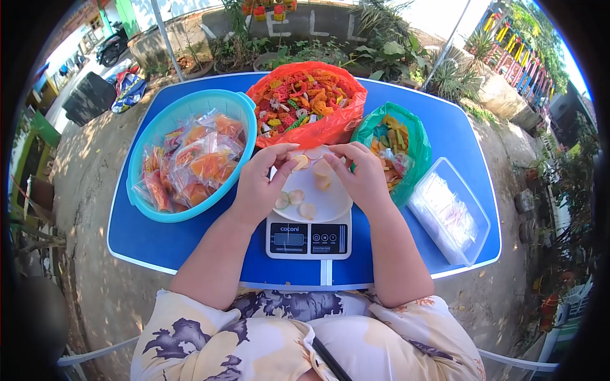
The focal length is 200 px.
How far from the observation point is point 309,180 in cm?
36.1

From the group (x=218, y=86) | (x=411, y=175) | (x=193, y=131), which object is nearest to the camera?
(x=193, y=131)

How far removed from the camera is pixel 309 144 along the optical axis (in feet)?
1.234

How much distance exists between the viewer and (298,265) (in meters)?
0.352

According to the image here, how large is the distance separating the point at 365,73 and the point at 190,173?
1821 millimetres

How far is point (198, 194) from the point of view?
31.3 cm

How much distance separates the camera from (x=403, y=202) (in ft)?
1.273

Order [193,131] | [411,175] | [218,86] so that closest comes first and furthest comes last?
1. [193,131]
2. [411,175]
3. [218,86]

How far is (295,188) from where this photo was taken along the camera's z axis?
0.359 m

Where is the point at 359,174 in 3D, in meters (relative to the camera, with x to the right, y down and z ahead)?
(0.077, -0.038, 0.284)

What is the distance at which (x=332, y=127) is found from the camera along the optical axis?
14.35 inches

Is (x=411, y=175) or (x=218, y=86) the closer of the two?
(x=411, y=175)

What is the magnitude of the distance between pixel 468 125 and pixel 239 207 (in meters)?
0.834

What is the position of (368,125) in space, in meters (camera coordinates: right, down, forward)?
(0.131, -0.161, 0.384)

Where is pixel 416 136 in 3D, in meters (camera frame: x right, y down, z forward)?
(0.259, -0.152, 0.393)

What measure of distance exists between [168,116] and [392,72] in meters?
1.637

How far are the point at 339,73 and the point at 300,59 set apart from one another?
0.889m

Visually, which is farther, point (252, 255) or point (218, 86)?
point (218, 86)

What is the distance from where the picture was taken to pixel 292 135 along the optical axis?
365 mm

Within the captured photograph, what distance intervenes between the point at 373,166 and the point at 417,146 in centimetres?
19.8

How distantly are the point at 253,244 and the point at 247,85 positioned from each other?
52.5 cm

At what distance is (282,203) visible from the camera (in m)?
0.350
